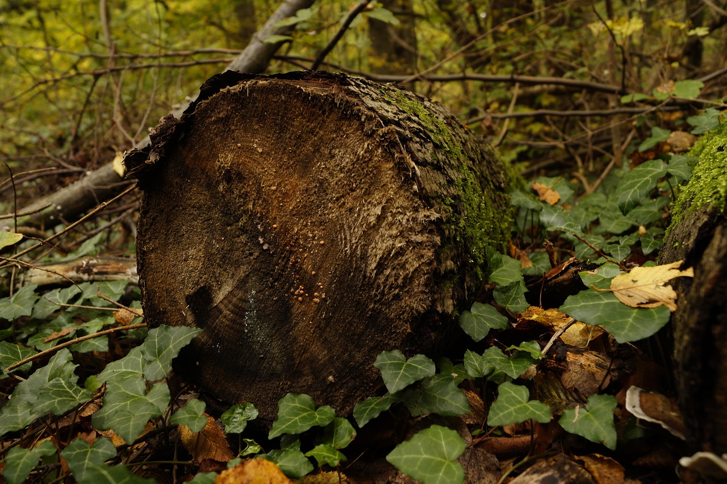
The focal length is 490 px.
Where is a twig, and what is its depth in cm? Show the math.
Location: (72, 343)
Opposite edges: (3, 371), (145, 322)
Size in pixels = √((145 − 3)² + (371 − 322)²) = 150 px
Physical size ≈ 15.0 cm
Distance = focal length × physical size / size in pixels = 490 × 15.0 / 150 = 49.0 cm
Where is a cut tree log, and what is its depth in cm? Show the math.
Location: (311, 231)
Opposite edges: (140, 275), (506, 184)
Size in pixels = √((506 − 140)² + (275 − 184)²) = 377 px
Physical size ≈ 33.6 cm
Distance = focal length × physical size / size in pixels = 490 × 33.6 / 377 = 43.7 cm
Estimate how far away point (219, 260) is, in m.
0.47
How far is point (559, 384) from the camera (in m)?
0.41
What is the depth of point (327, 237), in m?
0.43
